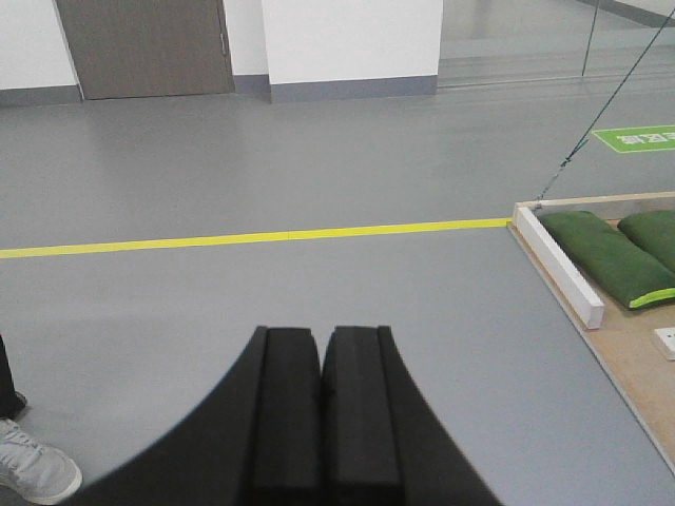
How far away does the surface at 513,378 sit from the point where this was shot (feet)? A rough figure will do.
4 ft

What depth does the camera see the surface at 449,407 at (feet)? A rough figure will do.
4 ft

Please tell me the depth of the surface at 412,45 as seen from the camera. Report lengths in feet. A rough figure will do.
9 ft

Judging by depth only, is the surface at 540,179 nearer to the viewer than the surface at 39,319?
No

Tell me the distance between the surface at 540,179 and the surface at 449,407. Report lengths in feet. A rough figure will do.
4 ft

